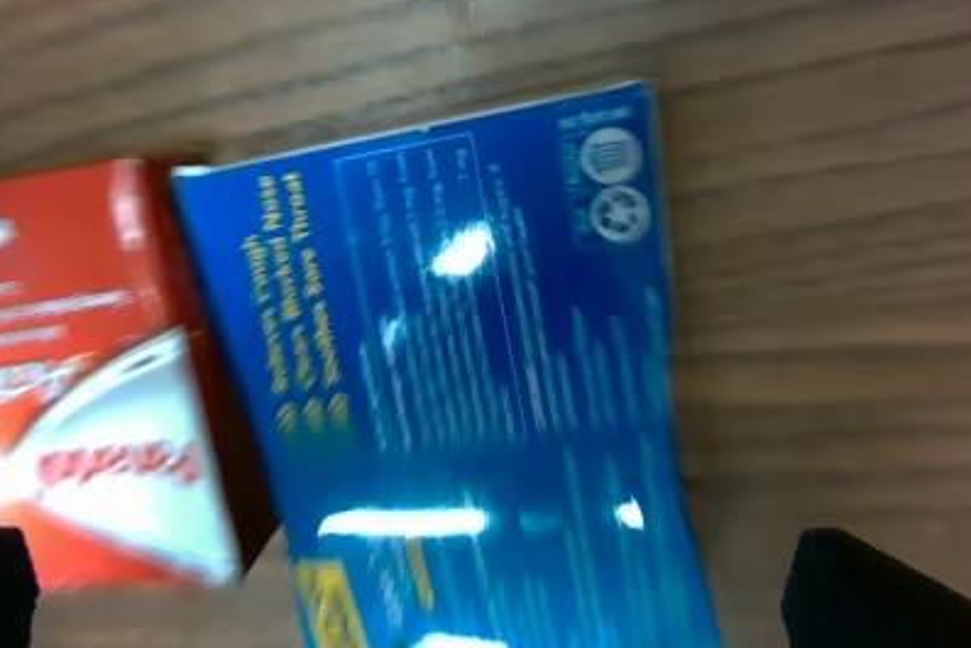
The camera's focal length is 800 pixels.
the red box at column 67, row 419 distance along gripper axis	6 cm
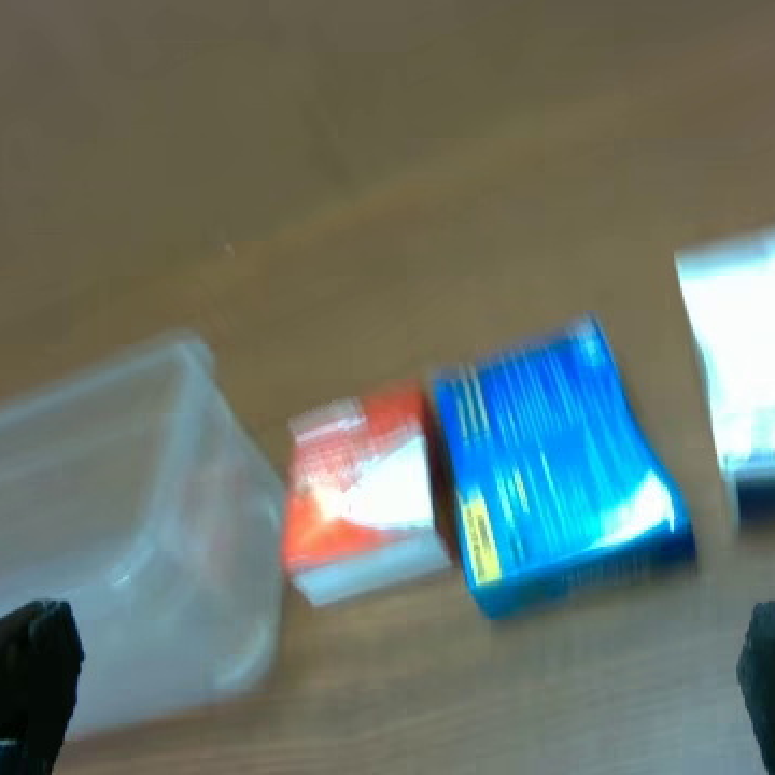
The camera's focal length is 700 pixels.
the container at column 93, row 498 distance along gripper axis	24 cm
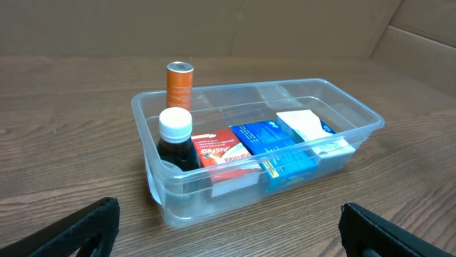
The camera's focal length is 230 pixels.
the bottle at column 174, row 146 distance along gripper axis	12 cm
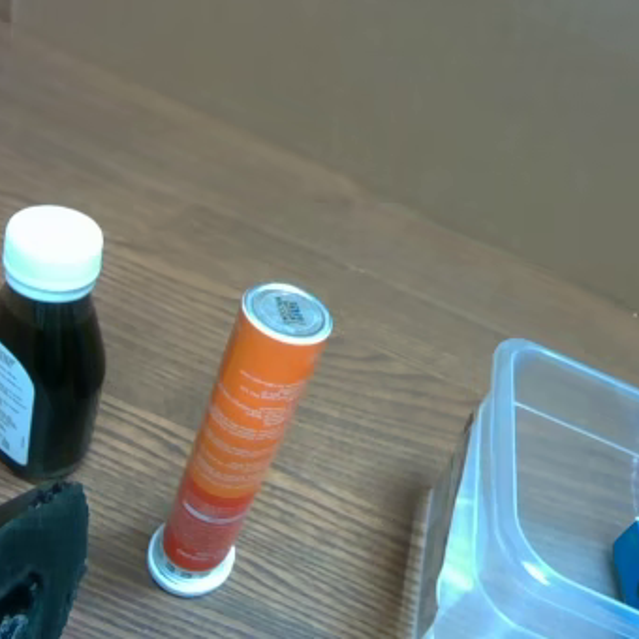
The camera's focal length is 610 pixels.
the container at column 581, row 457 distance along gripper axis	16 cm
